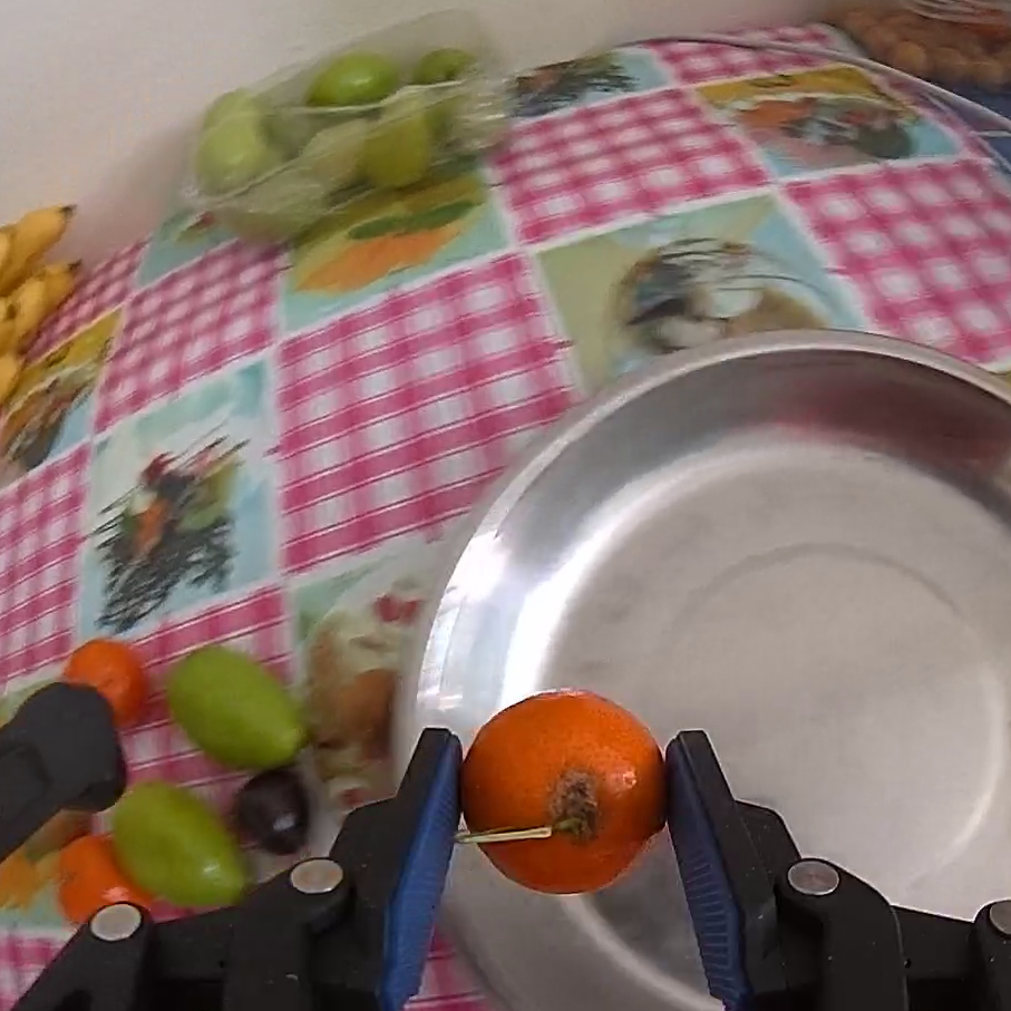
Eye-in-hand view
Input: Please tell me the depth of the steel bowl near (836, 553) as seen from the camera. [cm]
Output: 20.4 centimeters.
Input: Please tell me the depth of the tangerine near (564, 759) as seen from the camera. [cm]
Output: 10.6 centimeters.
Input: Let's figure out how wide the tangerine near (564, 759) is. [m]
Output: 0.034 meters.
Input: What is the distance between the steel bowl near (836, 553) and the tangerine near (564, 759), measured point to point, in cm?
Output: 13.6 centimeters.
